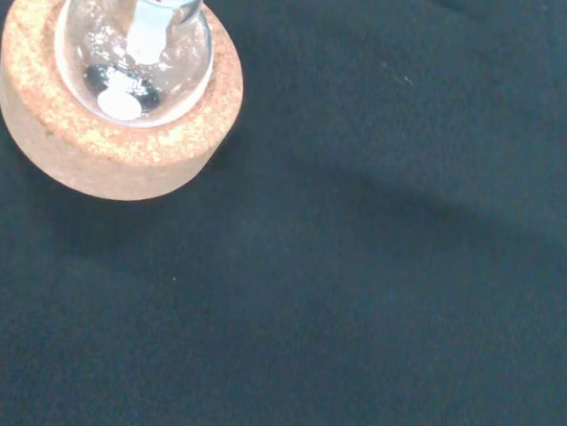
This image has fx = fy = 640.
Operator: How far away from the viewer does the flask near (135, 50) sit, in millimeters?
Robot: About 197 millimeters
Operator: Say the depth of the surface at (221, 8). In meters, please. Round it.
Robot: About 0.27 meters
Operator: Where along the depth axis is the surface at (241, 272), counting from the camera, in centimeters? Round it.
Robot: About 23 centimeters
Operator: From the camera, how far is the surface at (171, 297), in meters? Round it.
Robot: About 0.22 meters
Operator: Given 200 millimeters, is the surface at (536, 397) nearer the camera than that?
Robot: No
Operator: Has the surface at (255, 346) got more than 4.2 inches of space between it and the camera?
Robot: Yes
